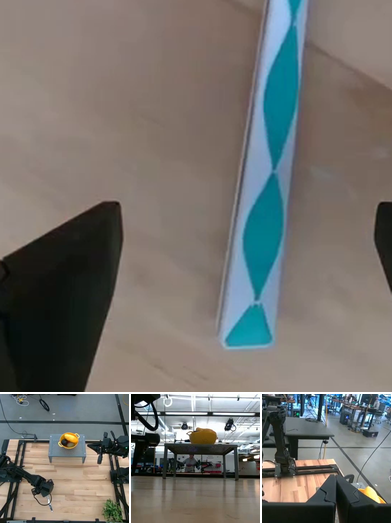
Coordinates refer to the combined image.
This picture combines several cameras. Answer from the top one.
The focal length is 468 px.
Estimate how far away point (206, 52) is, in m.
0.117
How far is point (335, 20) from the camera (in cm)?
11.3
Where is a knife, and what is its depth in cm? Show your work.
Pixel: (270, 134)
Opposite edges: (250, 112), (298, 118)
Span in pixels = sqrt((298 - 250)**2 + (118 - 112)**2) = 48 px
Actual span ~ 1.1 cm
Depth = focal length * actual span / span in pixels = 468 * 1.1 / 48 = 10.7 cm
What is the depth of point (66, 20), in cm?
11.8
